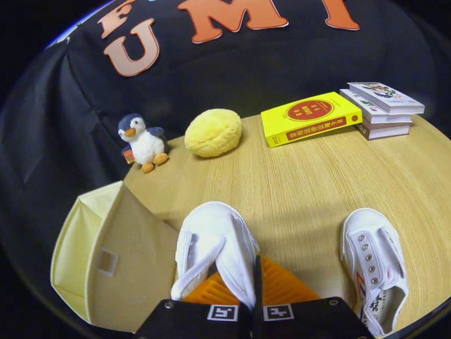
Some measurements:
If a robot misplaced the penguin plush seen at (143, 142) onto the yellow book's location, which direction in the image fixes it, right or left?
left
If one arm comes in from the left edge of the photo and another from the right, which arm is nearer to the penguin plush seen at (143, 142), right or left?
left
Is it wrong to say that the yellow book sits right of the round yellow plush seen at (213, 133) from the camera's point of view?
no
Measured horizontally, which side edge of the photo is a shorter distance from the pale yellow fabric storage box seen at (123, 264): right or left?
left
